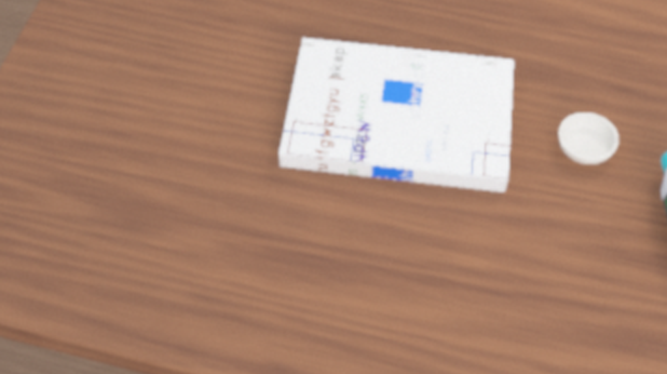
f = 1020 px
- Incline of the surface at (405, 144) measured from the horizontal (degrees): 0°
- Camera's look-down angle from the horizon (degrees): 57°
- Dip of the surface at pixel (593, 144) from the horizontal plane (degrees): 1°
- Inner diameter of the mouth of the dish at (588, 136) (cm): 5 centimetres
